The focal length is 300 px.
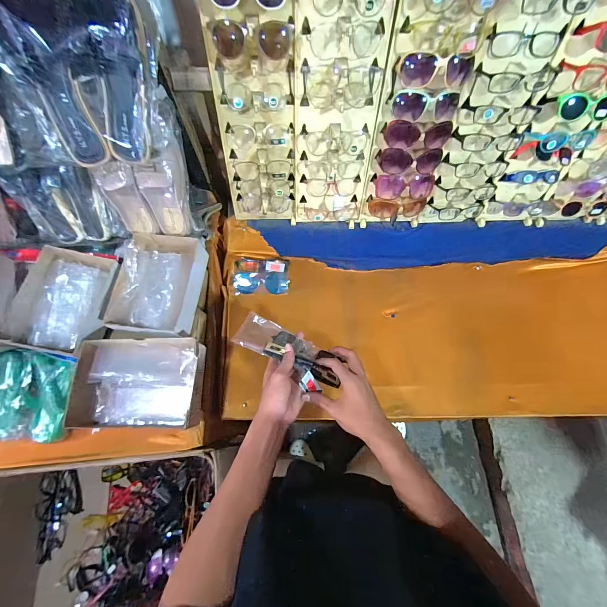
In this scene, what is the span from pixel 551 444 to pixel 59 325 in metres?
1.678

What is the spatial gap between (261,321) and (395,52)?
1.818 ft

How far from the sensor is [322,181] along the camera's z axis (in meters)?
0.738

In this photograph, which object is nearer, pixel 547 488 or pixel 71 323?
pixel 71 323

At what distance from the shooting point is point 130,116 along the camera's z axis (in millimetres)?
469

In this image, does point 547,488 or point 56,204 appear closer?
point 56,204

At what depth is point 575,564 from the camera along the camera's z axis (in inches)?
41.92

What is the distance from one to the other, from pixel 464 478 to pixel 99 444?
1348 mm

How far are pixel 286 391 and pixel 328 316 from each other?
453mm

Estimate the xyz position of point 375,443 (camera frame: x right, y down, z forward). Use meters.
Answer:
(0.104, 0.203, 0.440)

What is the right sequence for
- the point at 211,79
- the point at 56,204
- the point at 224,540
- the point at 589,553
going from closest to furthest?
the point at 224,540
the point at 211,79
the point at 56,204
the point at 589,553

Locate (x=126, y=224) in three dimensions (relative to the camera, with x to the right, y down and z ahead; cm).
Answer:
(-41.4, -18.4, 70.8)

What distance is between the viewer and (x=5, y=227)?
67.0 cm

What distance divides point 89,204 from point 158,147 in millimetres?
284

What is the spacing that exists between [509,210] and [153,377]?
37.58 inches

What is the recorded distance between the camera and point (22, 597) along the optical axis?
28.05 inches

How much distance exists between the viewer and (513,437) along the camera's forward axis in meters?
1.229

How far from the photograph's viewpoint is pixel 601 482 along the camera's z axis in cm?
116.2

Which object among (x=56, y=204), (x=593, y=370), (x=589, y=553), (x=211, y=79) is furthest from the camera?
(x=589, y=553)

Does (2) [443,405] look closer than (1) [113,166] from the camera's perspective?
No

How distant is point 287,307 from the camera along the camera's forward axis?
0.885 meters

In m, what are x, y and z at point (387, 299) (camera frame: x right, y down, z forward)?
(0.238, -0.011, 0.860)

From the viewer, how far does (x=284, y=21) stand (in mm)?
515
